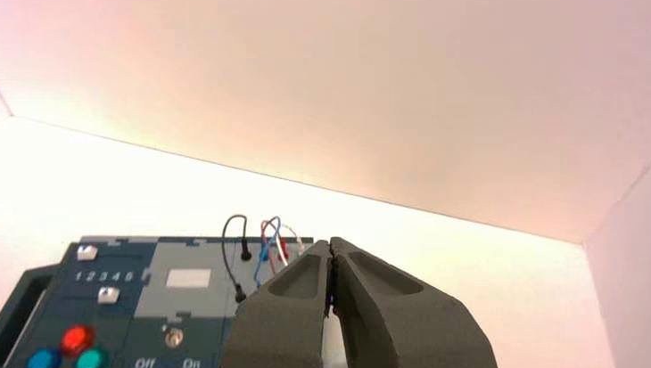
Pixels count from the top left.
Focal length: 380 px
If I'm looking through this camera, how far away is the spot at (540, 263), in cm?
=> 59.1
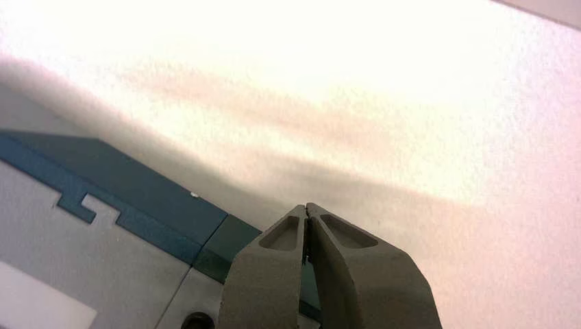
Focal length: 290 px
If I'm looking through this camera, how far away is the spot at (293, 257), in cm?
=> 8.3
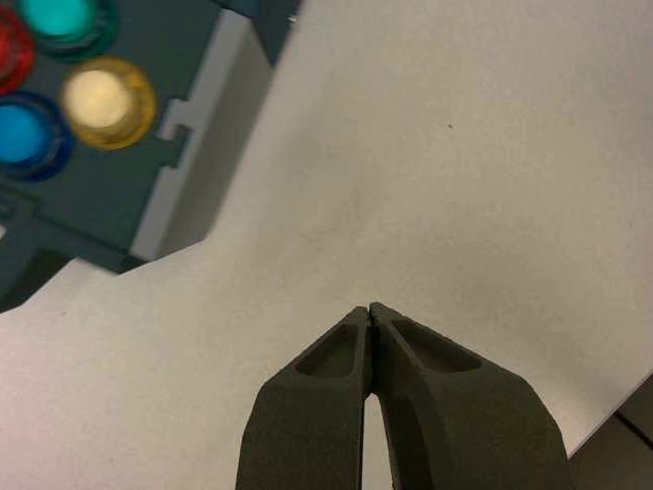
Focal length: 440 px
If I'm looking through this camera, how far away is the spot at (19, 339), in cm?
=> 26.8
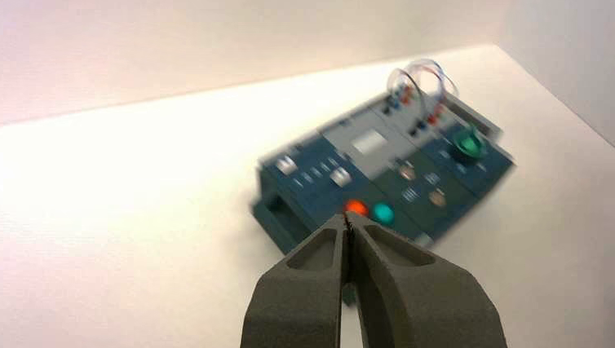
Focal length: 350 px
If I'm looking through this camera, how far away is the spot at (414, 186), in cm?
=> 45.0
